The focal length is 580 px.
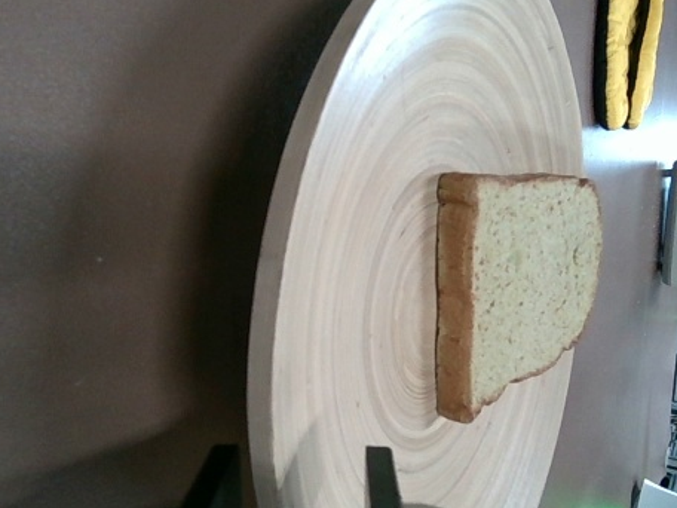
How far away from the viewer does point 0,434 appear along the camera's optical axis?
5.00 inches

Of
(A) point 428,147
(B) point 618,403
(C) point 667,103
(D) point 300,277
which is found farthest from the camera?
(C) point 667,103

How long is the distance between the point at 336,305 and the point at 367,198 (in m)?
0.041

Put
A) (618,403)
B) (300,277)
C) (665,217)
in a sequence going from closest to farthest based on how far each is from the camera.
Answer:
(300,277)
(618,403)
(665,217)

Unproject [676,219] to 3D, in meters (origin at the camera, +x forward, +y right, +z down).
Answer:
(1.096, 0.645, -0.066)

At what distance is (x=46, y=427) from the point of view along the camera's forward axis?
0.444 ft

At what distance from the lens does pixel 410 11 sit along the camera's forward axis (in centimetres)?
18.9

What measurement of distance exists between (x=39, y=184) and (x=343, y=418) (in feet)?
0.418

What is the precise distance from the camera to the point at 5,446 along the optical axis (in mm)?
128

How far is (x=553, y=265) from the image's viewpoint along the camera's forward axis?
31.7cm

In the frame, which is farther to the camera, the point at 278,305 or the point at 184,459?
the point at 184,459

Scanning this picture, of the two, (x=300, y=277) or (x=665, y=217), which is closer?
(x=300, y=277)

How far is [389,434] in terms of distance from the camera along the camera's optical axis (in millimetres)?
244

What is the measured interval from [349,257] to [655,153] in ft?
3.043

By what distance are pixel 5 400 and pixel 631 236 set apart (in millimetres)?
857

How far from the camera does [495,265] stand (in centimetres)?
27.6

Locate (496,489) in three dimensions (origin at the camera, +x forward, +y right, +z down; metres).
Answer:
(0.321, 0.090, 0.134)

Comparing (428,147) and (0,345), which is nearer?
(0,345)

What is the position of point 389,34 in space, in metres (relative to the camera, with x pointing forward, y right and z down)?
(0.180, 0.016, -0.067)

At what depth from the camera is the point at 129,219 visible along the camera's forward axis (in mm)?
152

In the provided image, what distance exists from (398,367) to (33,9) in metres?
0.185

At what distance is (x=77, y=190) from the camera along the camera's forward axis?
140mm

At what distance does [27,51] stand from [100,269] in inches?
2.06
